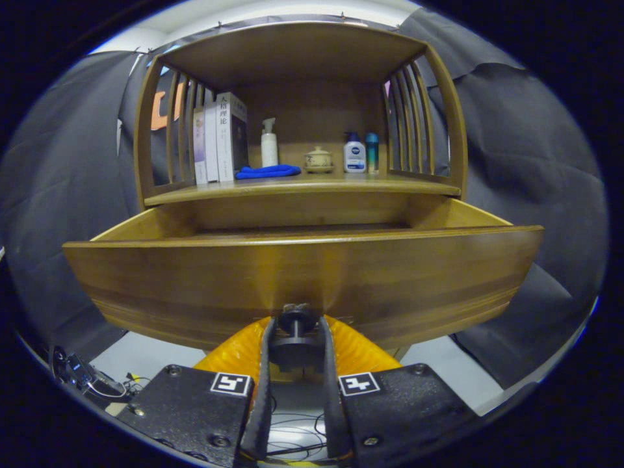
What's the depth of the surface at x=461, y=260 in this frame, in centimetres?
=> That's 13.2cm.
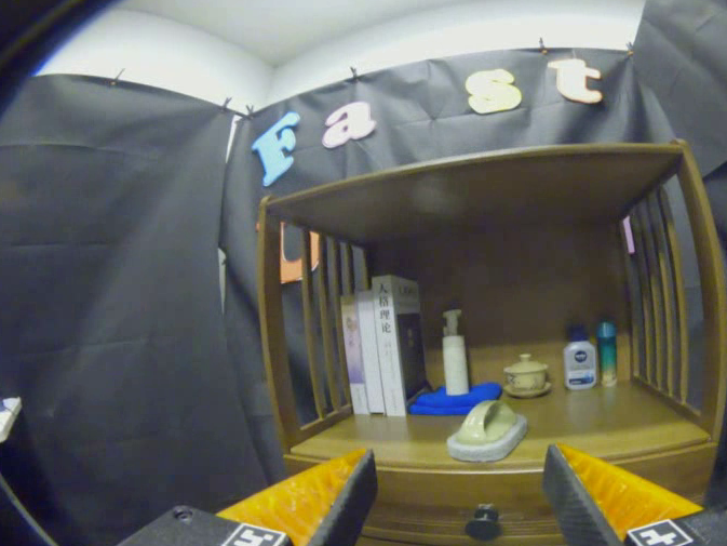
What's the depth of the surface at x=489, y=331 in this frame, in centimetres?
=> That's 69.1cm.
